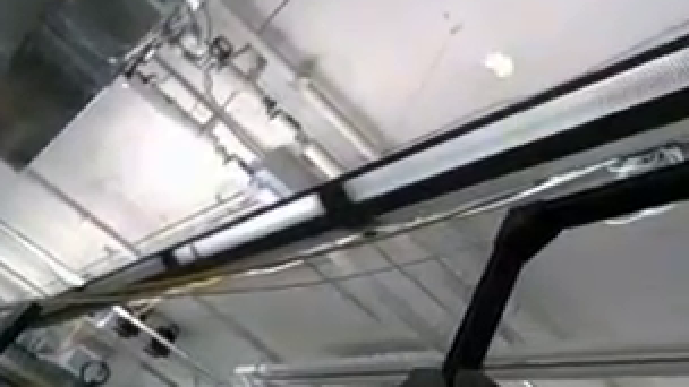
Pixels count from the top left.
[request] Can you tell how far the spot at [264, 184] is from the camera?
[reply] 111.0 in.
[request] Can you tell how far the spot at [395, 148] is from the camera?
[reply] 94.5 in.
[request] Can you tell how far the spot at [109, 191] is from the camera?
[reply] 134.9 in.
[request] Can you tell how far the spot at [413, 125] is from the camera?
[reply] 91.3 in.
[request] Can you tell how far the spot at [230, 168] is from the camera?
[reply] 113.7 in.
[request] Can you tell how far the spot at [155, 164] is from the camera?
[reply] 121.6 in.
